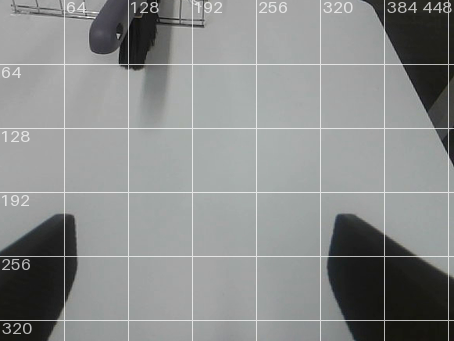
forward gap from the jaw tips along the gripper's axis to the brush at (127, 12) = 0.327 m
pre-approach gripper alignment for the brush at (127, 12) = 0.072 m left / 0.050 m up
